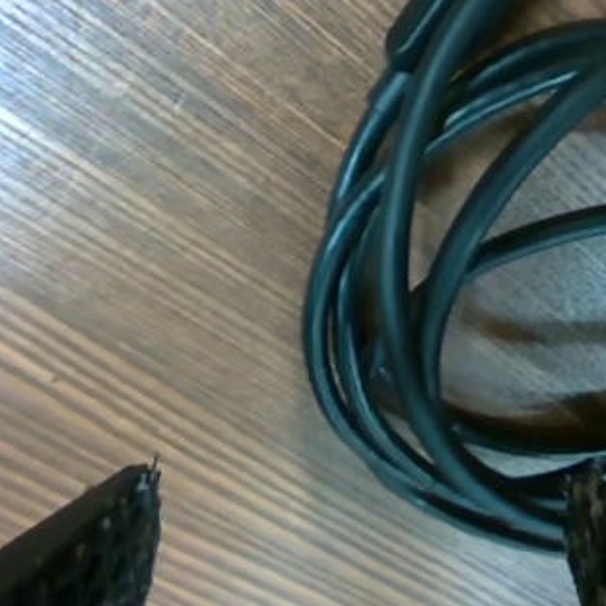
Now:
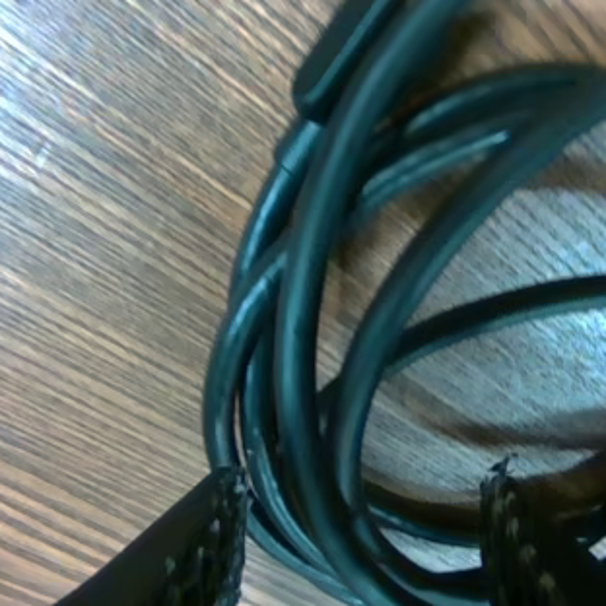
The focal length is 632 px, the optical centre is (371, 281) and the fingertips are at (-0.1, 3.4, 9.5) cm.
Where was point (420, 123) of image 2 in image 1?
[488, 73]
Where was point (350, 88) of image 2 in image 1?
[433, 43]
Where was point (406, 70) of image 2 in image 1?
[478, 28]
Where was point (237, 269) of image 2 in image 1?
[333, 201]
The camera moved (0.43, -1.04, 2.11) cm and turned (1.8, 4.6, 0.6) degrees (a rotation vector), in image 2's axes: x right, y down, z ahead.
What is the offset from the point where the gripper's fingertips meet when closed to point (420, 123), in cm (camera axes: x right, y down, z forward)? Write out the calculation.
Same point in image 1: (488, 73)
Lens distortion: small
Corrected for the turn = (488, 73) rotated by (-1.8, -4.6, -0.6) degrees = (433, 96)
Parallax in y = 96 - 123 = -27 px
Pixels from centre = 96 - 281 = -185 px
Depth = (focal length · move down - pixels from centre · move ahead) / parallax = (632 · (-1.04) - (-185) · 2.11) / (-27) = (-657.28 - (-390.35)) / (-27) = -266.93 / (-27) = 9.9 cm
Right of the camera = (x - centre x) · depth / focal length = (420 - 371) · 9.9 / 632 = 0.8 cm
Down from the camera = (y - centre y) · depth / focal length = (123 - 281) · 9.9 / 632 = -2.5 cm
From the fingertips = (right, down, depth) - fingertips = (0.8, -2.5, 9.9) - (-0.1, 3.4, 9.5) = (0.9, -5.9, 0.4) cm
Would closing now pinch that exact spot? no
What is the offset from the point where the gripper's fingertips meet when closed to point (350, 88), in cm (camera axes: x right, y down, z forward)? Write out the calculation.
Same point in image 1: (433, 43)
Lens distortion: small
Corrected for the turn = (433, 43) rotated by (-1.8, -4.6, -0.6) degrees = (379, 66)
Parallax in x = 379 - 350 = 29 px
Pixels from centre = 379 - 371 = 8 px
Depth = (focal length · move right - pixels from centre · move ahead) / parallax = (632 · 0.43 - 8 · 2.11) / 29 = (271.76 - 16.88) / 29 = 254.88 / 29 = 8.8 cm
Right of the camera = (x - centre x) · depth / focal length = (350 - 371) · 8.8 / 632 = -0.3 cm
Down from the camera = (y - centre y) · depth / focal length = (88 - 281) · 8.8 / 632 = -2.7 cm
From the fingertips = (right, down, depth) - fingertips = (-0.3, -2.7, 8.8) - (-0.1, 3.4, 9.5) = (-0.2, -6.1, -0.7) cm
Would closing now pinch that exact spot? no
